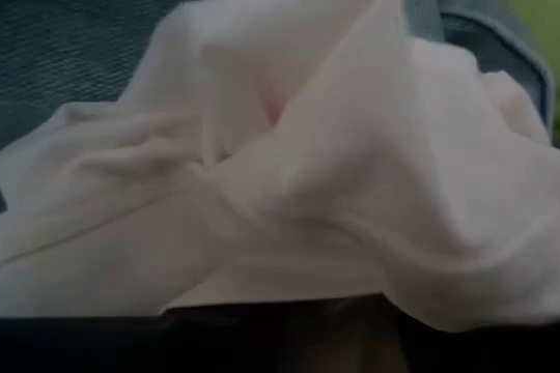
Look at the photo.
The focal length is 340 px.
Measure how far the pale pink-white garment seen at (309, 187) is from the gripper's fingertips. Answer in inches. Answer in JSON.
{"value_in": 1.7}
